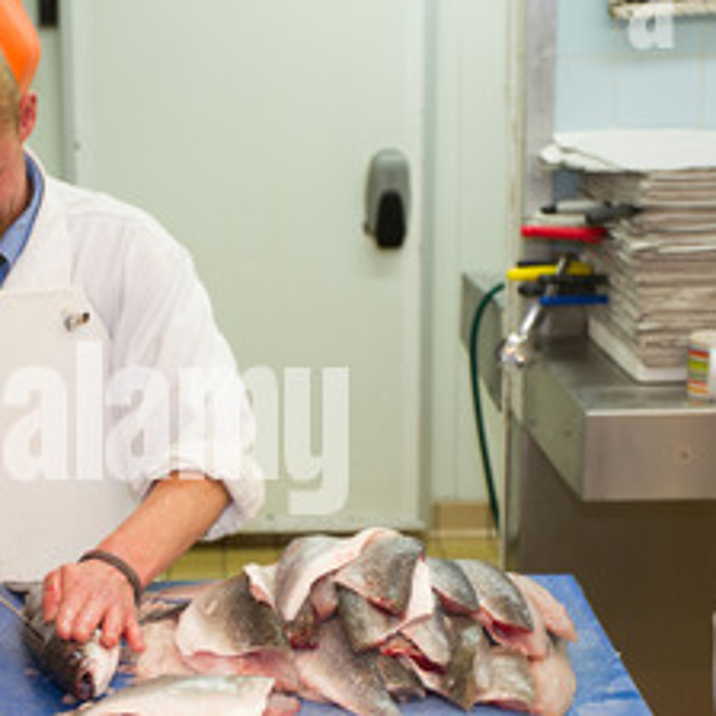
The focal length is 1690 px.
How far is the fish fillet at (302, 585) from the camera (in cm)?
192.6
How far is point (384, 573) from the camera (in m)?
1.90
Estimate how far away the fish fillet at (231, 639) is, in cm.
192.4
